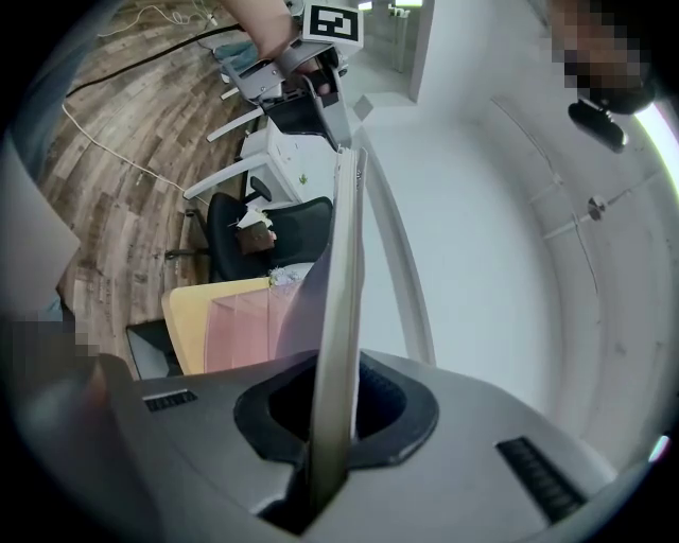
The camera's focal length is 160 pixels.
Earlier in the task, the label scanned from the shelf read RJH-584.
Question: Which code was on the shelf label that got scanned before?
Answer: RJH-584

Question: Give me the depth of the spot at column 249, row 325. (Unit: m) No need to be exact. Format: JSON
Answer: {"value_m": 0.3}

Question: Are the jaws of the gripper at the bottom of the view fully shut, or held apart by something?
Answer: They are held apart by the object between them.

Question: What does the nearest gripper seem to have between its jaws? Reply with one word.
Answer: Book

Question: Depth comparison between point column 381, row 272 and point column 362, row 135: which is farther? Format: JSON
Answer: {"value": "point column 362, row 135"}

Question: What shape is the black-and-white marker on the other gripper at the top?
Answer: It is roughly square.

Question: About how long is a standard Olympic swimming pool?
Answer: 50 metres

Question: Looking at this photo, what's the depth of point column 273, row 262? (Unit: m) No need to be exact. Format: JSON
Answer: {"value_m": 1.1}

